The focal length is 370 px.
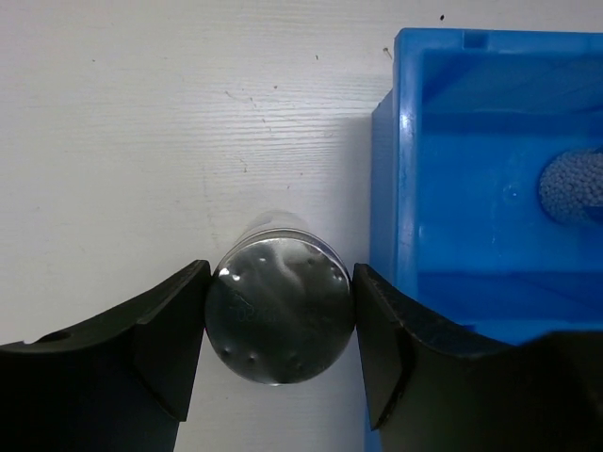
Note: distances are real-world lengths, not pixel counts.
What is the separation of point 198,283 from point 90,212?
20.9 cm

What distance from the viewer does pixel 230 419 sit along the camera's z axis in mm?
303

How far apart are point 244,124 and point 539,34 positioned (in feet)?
0.627

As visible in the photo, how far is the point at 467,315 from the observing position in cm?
19.7

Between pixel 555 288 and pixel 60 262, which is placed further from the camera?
pixel 60 262

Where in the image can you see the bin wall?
[388, 169]

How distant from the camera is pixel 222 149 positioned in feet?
0.939

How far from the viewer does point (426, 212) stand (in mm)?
291

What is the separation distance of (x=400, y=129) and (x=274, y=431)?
260 millimetres

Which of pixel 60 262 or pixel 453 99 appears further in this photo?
pixel 60 262

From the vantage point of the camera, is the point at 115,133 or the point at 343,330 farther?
the point at 115,133

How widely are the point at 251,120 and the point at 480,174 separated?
0.604 feet

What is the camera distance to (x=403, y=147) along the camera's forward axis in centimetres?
18.1

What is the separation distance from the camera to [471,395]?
3.0cm

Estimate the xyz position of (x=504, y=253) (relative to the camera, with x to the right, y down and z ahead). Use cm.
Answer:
(16.9, 1.9, 29.4)

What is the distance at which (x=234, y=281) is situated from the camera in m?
0.124

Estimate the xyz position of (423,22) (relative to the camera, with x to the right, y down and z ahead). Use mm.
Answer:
(99, -159, 280)

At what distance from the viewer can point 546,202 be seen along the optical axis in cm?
28.5
